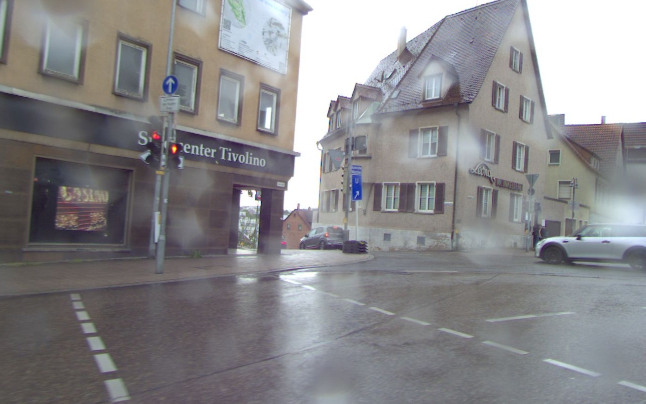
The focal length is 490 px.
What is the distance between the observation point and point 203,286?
15.3 metres

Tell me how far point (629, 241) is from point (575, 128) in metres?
41.2

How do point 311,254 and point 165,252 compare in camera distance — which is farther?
point 311,254

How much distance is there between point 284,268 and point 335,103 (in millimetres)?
30615

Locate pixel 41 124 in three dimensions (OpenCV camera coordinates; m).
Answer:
(-6.71, -1.78, 11.17)

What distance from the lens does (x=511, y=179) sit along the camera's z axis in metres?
31.5

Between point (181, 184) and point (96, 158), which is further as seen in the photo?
point (181, 184)

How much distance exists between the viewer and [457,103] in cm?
2777

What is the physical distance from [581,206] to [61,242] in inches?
1600

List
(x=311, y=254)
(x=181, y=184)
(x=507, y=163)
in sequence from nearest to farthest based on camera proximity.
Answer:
(x=181, y=184) < (x=311, y=254) < (x=507, y=163)

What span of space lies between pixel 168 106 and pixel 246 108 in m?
6.37

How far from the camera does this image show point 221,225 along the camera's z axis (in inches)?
618

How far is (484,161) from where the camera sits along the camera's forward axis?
95.0 feet

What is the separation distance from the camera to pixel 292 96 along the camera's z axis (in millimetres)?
18090

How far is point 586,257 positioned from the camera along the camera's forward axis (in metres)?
16.6

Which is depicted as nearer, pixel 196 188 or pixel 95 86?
pixel 95 86

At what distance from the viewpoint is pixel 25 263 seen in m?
11.0

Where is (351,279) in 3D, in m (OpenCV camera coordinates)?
(0.99, 2.66, 17.44)

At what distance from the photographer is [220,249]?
1574 centimetres

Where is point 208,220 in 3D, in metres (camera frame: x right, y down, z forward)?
(-3.68, 0.57, 15.36)

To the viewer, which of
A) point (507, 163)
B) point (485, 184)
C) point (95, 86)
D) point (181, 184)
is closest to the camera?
point (95, 86)

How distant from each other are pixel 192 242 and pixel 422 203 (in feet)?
57.9

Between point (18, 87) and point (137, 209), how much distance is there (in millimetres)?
4112
